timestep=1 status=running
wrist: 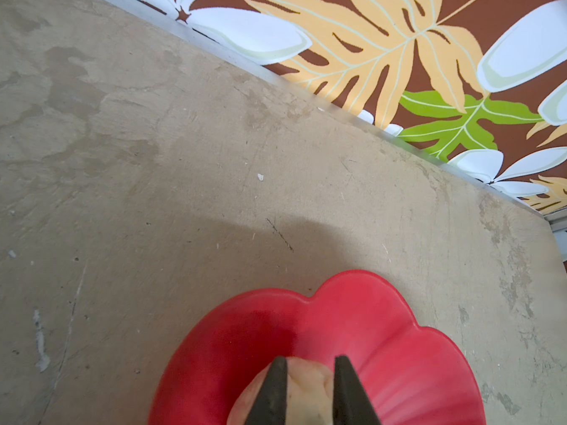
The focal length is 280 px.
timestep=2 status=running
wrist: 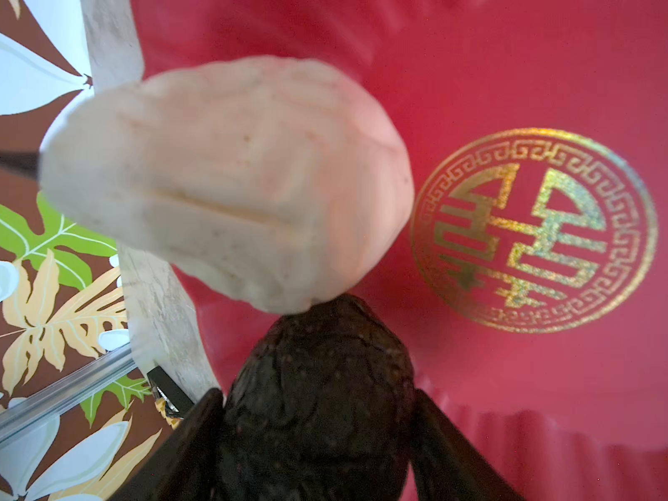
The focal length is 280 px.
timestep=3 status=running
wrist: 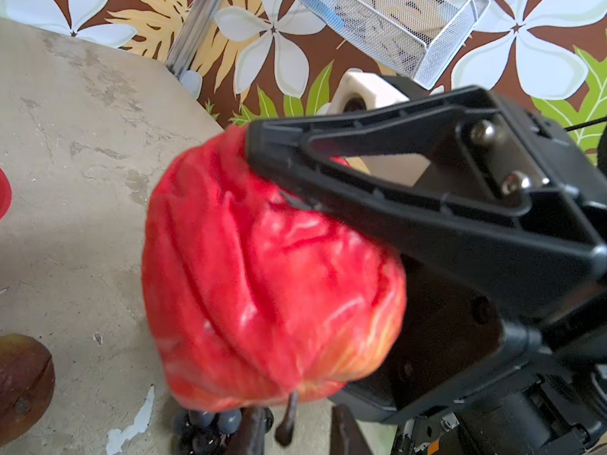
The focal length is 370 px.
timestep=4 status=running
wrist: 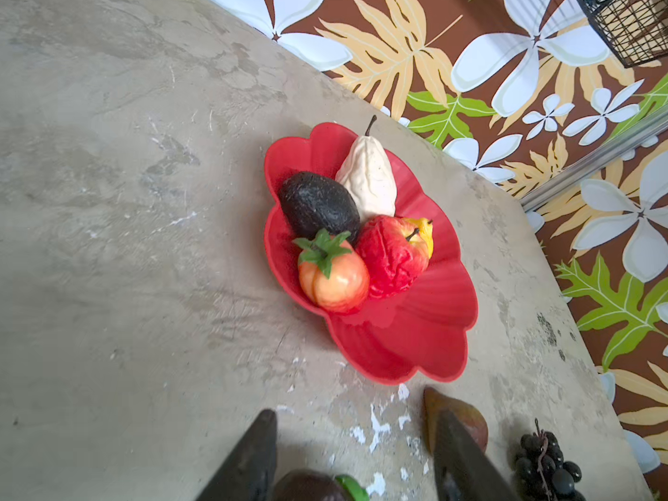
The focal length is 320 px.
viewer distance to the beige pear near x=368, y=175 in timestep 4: 0.30 metres
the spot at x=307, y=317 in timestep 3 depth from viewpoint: 0.08 metres
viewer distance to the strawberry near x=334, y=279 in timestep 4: 0.23 metres
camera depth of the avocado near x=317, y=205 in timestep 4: 0.26 metres
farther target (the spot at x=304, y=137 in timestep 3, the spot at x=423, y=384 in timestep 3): the spot at x=423, y=384 in timestep 3
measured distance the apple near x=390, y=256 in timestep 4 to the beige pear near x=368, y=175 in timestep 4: 0.08 metres
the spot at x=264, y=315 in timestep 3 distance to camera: 0.08 metres
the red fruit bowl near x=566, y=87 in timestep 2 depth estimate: 0.07 metres
